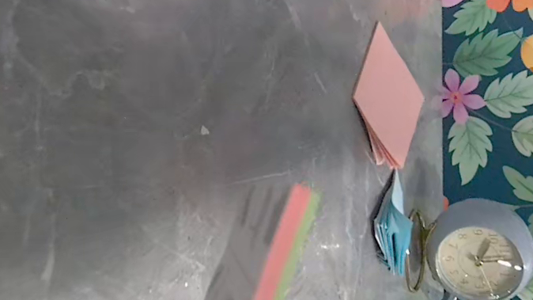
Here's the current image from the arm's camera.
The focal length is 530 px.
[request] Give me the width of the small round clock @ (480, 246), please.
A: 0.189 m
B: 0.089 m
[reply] B
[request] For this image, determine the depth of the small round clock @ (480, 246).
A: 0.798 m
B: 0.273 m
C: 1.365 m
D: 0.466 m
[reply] D
